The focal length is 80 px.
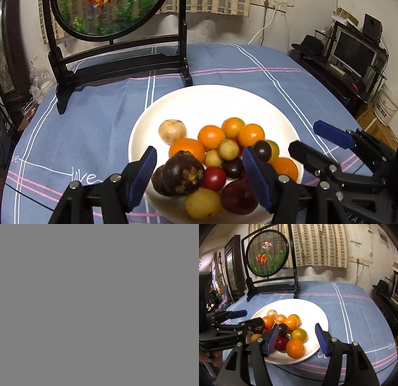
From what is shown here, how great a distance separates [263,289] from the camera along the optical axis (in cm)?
46.0

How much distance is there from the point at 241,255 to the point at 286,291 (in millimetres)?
1477

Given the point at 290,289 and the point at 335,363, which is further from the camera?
the point at 290,289

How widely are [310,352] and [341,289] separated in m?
0.384

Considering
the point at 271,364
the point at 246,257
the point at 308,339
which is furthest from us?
the point at 246,257

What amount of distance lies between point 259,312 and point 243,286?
1413 millimetres

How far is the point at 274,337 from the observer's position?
0.293ft

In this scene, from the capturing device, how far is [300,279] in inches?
40.63

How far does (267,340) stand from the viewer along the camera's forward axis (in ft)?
0.246

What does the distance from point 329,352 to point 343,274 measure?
41.06 inches

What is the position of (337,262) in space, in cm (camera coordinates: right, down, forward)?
(45.9, -49.1, 67.9)

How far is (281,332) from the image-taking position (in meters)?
0.151

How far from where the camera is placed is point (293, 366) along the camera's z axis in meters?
0.132

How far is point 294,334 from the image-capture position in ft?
0.558

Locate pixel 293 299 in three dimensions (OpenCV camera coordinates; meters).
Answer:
(-0.016, -0.022, 0.316)

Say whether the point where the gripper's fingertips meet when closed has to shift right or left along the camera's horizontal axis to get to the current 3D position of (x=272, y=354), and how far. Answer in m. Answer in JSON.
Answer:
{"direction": "left", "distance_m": 0.065}

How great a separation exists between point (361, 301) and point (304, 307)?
0.921ft

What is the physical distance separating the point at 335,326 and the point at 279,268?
37.1 centimetres

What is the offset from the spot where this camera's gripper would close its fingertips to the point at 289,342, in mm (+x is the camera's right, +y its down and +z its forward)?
(-18, 40, 14)

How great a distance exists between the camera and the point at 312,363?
5.28 inches

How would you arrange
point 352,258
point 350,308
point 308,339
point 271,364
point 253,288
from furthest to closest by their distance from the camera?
point 352,258 > point 253,288 > point 350,308 > point 308,339 > point 271,364

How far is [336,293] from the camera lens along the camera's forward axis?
35.4 cm

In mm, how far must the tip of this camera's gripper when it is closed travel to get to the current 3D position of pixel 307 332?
94

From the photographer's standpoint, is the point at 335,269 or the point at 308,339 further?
the point at 335,269

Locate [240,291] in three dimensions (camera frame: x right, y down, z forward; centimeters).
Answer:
(-115.7, -28.1, 120.4)

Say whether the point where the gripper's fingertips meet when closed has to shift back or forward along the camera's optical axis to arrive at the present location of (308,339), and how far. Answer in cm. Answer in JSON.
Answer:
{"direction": "forward", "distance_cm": 5.8}

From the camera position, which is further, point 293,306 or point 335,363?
point 293,306
